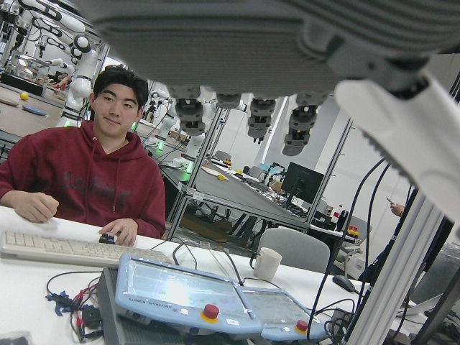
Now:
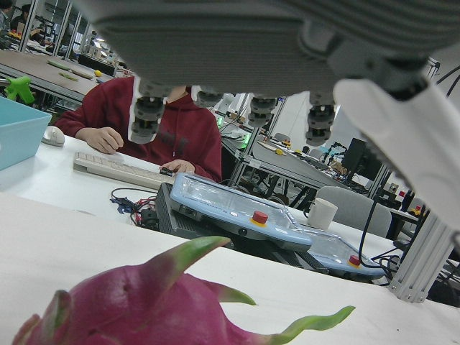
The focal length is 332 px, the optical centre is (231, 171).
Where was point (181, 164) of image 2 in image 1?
[123, 227]
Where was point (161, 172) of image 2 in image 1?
[101, 240]
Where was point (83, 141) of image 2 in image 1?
[10, 209]
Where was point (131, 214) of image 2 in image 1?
[70, 315]
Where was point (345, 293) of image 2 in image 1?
out of view
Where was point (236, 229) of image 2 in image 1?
[187, 328]
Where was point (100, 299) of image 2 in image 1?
out of view
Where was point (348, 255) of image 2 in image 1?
[296, 318]
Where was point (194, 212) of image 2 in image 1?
[142, 317]
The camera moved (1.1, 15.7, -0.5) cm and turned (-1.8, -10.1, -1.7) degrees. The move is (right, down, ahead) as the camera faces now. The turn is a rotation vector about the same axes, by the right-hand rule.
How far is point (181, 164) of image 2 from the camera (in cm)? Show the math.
Same point in image 1: (123, 227)
Lens distortion: small
Without the rotation = (123, 227) rotated by (1.8, 10.1, 1.7) degrees = (184, 212)
Parallax in y = 212 − 164 = 48 px
Pixels from centre = 212 − 171 = 41 px
Depth = (focal length × move down − pixels from centre × move ahead) ÷ parallax = (332 × 15.7 − 41 × (-0.5)) ÷ 48 = (5212.4 − (-20.5)) ÷ 48 = 5232.9 ÷ 48 = 109.0 cm
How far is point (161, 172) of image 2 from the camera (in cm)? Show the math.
Same point in image 1: (101, 240)
Lens distortion: small
Without the rotation = (101, 240) rotated by (1.8, 10.1, 1.7) degrees = (164, 223)
Parallax in y = 223 − 172 = 51 px
Pixels from centre = 223 − 171 = 52 px
Depth = (focal length × move down − pixels from centre × move ahead) ÷ parallax = (332 × 15.7 − 52 × (-0.5)) ÷ 51 = (5212.4 − (-26)) ÷ 51 = 5238.4 ÷ 51 = 102.7 cm
